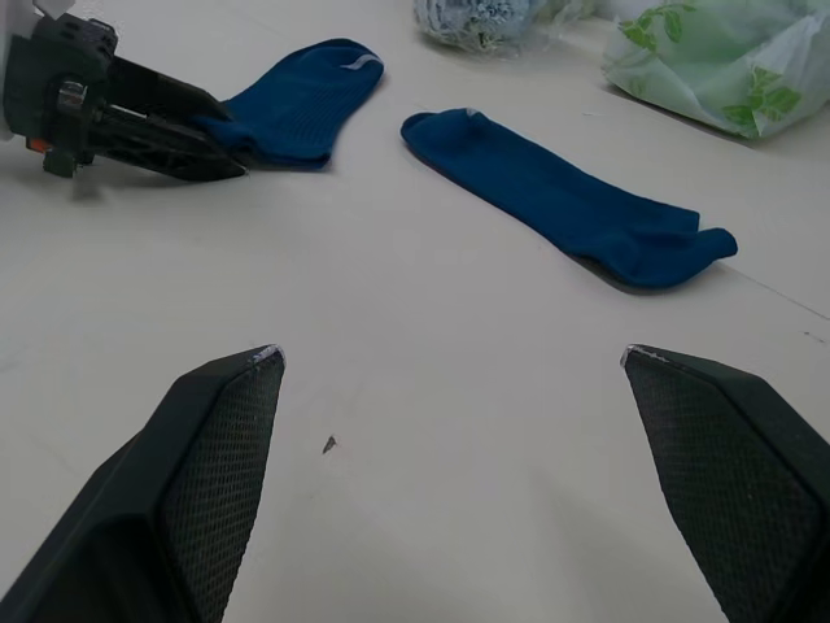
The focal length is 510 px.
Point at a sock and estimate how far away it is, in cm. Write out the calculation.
Location: (646, 240)
Edge pixels: (402, 129), (704, 268)
Size in the image = √((704 − 402)² + (268 − 129)²) = 332 px
Physical size ≈ 20.0 cm
Depth = focal length × physical size / size in the image = 510 × 20.0 / 332 = 30.7 cm
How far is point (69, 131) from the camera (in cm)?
23.5
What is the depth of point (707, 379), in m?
0.076
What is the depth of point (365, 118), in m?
0.355
